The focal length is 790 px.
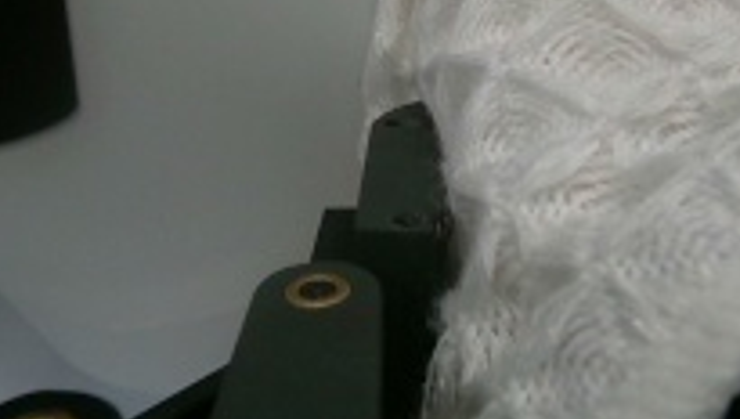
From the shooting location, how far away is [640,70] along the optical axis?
77 millimetres

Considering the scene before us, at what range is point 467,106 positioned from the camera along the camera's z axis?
88 mm

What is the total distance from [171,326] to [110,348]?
14 millimetres

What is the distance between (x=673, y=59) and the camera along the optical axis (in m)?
0.076

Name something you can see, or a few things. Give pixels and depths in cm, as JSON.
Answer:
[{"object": "white waffle-weave cloth", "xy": [694, 55], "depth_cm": 7.5}]

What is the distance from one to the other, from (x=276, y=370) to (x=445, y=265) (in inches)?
1.03

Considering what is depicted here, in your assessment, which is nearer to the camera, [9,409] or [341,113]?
[9,409]

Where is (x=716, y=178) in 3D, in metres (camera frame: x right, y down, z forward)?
(0.031, -0.003, 0.067)

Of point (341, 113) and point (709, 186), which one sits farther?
point (341, 113)

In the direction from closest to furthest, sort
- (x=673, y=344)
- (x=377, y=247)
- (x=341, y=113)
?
(x=673, y=344) → (x=377, y=247) → (x=341, y=113)

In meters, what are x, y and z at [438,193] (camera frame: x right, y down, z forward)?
(0.008, -0.002, 0.089)

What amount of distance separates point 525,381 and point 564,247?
0.013 metres

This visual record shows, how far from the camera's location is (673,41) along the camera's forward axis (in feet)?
0.250

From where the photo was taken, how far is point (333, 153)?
142 mm

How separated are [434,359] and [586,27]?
1.50 inches

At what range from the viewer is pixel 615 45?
0.079 m

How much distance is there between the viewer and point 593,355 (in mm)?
66

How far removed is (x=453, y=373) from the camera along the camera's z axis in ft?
0.257
